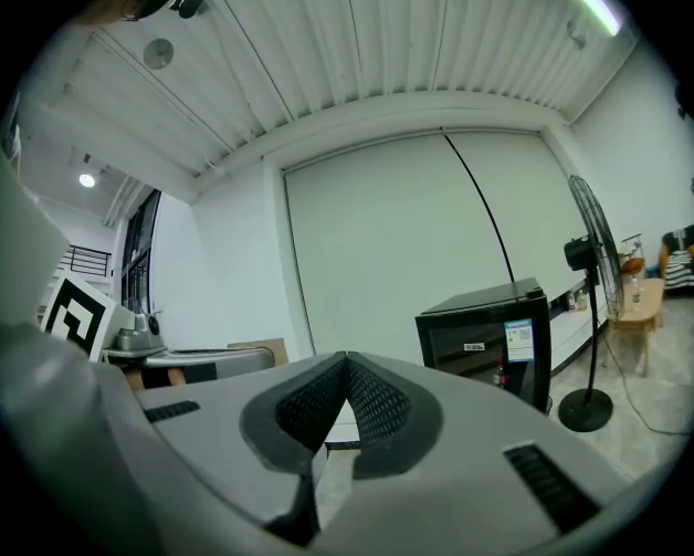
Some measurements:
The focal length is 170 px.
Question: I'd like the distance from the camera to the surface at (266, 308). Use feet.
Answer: 3.9 ft

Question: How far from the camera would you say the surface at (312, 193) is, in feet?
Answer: 4.7 ft

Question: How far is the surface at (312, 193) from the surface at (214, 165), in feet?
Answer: 4.2 ft

